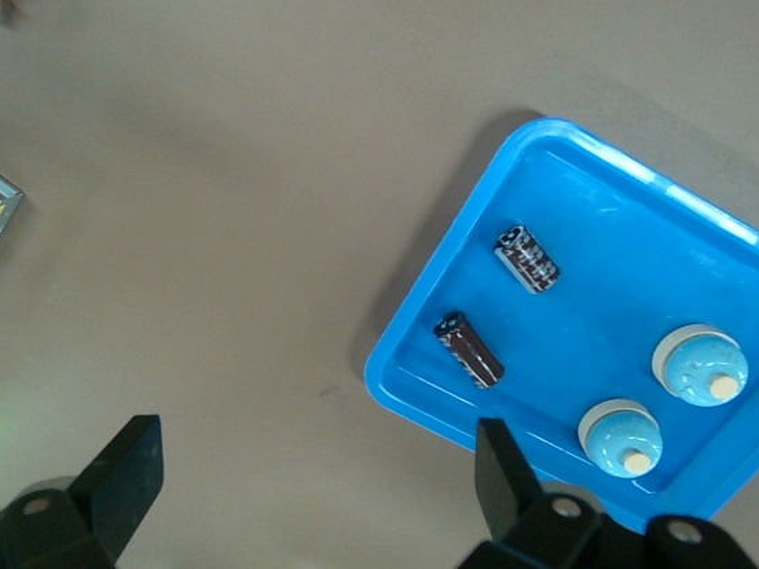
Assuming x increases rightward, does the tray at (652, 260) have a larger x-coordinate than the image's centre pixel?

Yes

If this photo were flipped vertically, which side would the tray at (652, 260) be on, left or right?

Right

